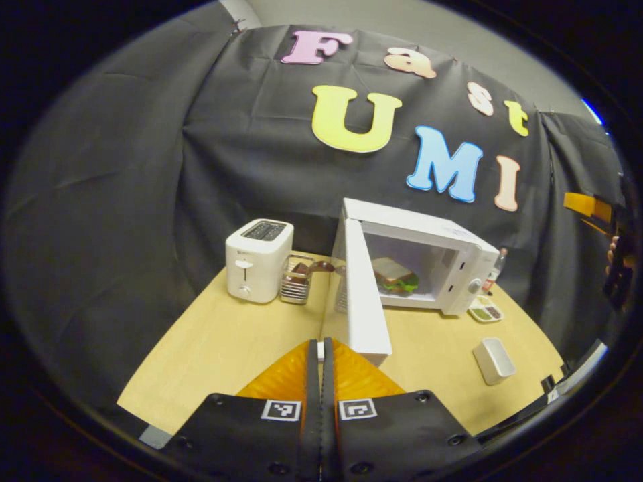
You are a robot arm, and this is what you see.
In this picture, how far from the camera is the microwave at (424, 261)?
I'd say 27.2 inches.
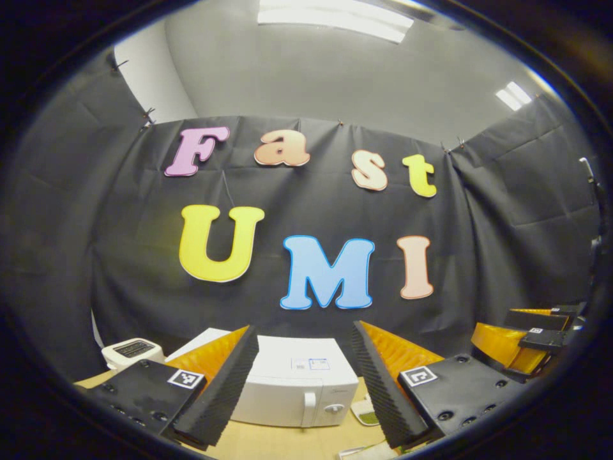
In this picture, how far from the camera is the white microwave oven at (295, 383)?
I'd say 12.3 inches.
